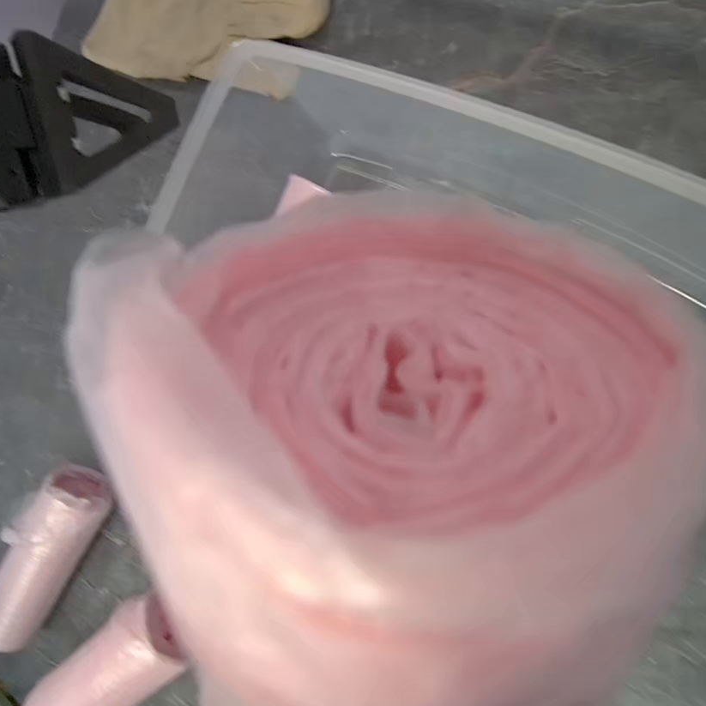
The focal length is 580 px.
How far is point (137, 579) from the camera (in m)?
0.417
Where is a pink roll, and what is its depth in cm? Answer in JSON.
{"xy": [49, 534], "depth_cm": 40.5}
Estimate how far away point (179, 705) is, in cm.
38.9
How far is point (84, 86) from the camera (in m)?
0.262
